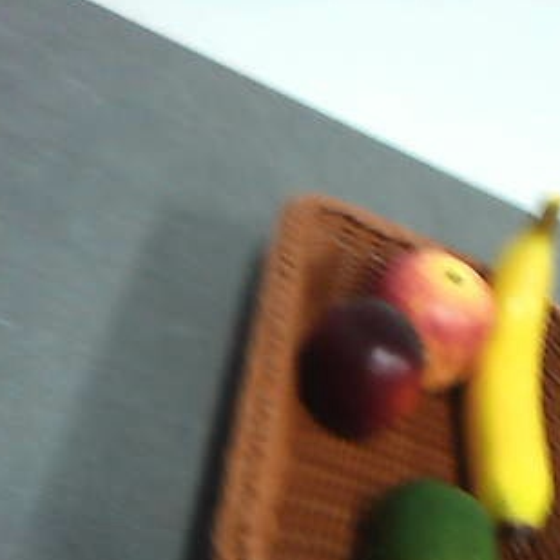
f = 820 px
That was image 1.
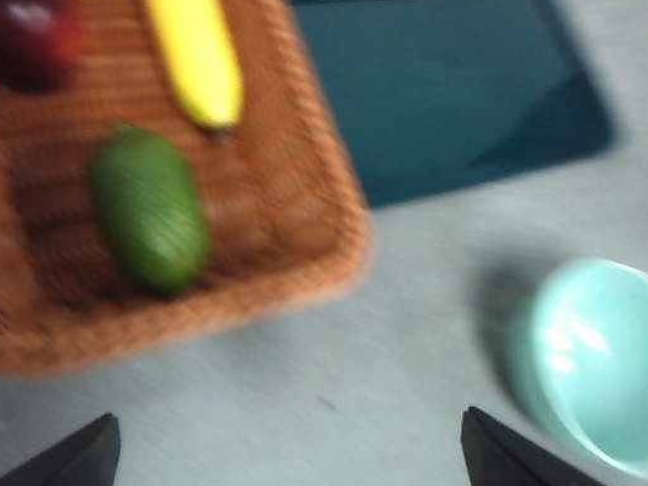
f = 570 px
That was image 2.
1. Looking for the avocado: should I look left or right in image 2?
Left
